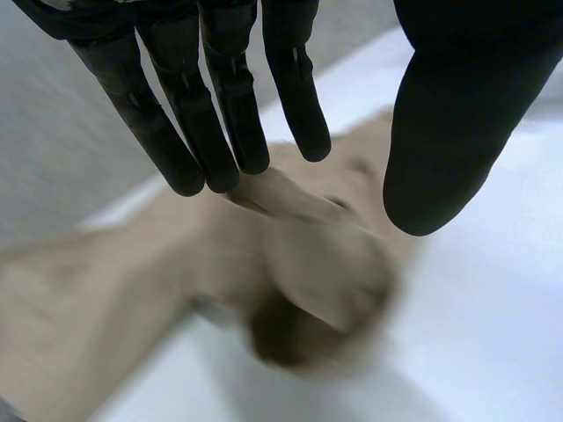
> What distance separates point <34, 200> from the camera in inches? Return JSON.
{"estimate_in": 22}
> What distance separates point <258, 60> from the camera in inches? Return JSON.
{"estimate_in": 28}
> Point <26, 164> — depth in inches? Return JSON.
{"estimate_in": 21}
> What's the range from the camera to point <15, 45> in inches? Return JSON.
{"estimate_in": 20}
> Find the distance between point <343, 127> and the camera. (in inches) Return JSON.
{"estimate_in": 19}
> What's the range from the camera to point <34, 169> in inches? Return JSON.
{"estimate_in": 22}
